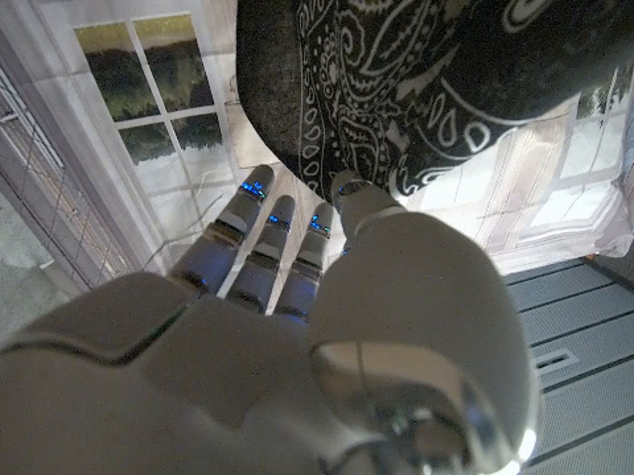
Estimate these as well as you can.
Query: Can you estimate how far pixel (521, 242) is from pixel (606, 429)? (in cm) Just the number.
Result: 102.3
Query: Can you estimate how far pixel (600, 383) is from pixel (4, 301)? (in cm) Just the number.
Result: 211.3
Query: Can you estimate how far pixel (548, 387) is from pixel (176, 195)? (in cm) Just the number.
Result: 168.2
